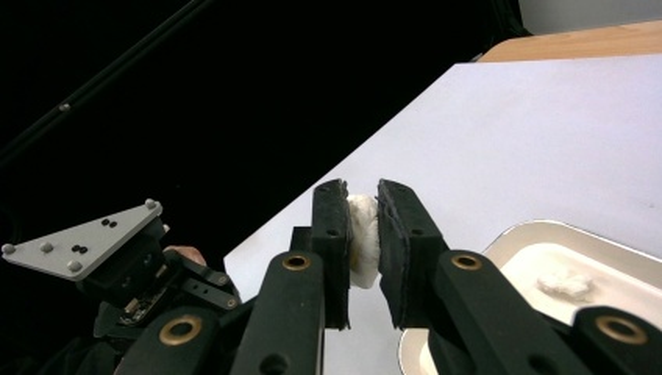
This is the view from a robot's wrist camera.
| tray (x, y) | (530, 230) |
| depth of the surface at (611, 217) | 9 inches. |
